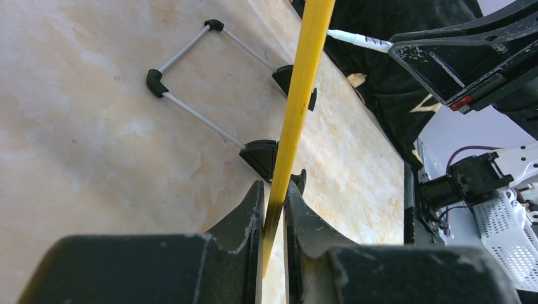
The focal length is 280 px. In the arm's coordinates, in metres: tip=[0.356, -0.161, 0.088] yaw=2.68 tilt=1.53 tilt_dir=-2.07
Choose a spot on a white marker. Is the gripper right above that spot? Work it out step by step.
White marker: pixel (365, 41)
Where the gripper would land: (202, 231)
Offset right in the image ≈ 0.081 m
Offset up in the image ≈ 0.176 m
Image right, in the arm's axes = (cos(yaw), sin(yaw)) = (cos(2.68), sin(2.68)) = (-0.895, 0.445)
Image up, in the arm's axes = (-sin(yaw), cos(yaw)) = (-0.445, -0.895)
Move = offset right × image right + offset up × image up = 0.081 × (-0.895, 0.445) + 0.176 × (-0.445, -0.895) = (-0.151, -0.121) m
New position = tip + move = (0.356, -0.161) + (-0.151, -0.121) = (0.205, -0.282) m
Length of the move = √((-0.151)² + (-0.121)²) = 0.193 m
Lined up (within 0.02 m)? 0.193 ≥ 0.02, so no
